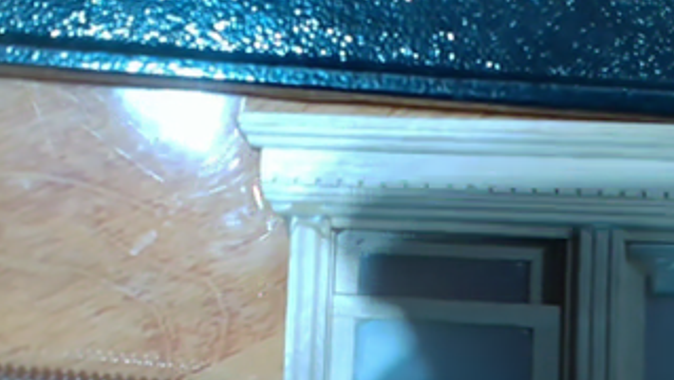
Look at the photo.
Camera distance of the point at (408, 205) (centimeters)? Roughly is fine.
Seen from the camera, the point at (408, 205) lies at a depth of 21 cm.
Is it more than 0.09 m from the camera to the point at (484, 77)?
Yes.
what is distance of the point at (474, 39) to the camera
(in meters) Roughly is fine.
The depth of the point at (474, 39) is 0.22 m.
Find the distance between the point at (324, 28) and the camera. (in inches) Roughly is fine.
Relative to the camera, the point at (324, 28) sits at a depth of 9 in.
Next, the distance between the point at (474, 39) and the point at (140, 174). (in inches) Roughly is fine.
Between the point at (474, 39) and the point at (140, 174), the distance is 3 in.
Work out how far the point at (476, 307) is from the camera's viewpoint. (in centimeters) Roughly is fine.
The point at (476, 307) sits 22 cm from the camera.
